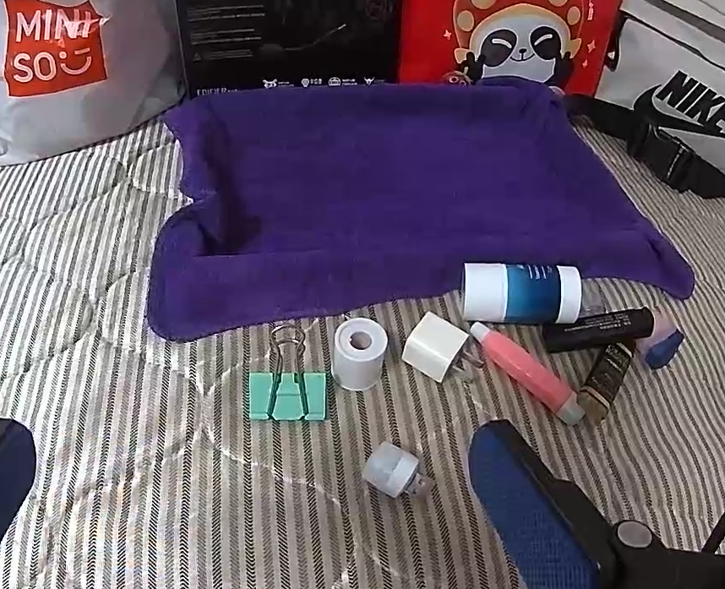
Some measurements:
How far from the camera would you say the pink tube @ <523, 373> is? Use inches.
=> 11.7 inches
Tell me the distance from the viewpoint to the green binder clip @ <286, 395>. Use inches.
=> 10.9 inches
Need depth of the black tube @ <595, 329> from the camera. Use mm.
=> 312 millimeters
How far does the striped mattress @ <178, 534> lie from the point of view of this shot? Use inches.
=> 8.8 inches
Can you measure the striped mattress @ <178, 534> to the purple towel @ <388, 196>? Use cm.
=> 27.9 centimeters
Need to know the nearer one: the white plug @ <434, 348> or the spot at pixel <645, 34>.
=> the white plug @ <434, 348>
